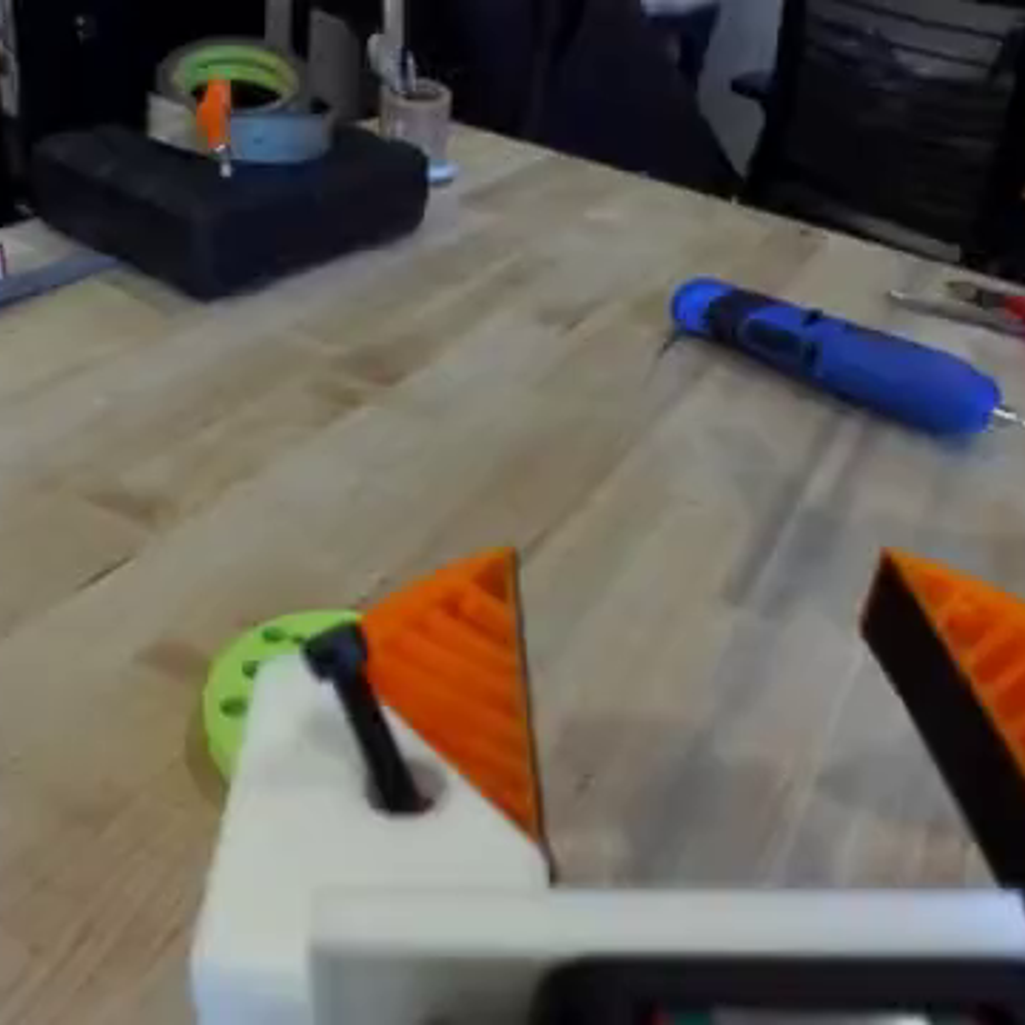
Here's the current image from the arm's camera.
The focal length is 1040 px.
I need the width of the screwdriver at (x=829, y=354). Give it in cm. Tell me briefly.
Somewhere near 4.6 cm.

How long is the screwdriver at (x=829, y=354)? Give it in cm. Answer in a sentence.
It measures roughly 23.1 cm.

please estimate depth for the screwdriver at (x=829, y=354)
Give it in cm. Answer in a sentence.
It's roughly 63.3 cm from the lens.

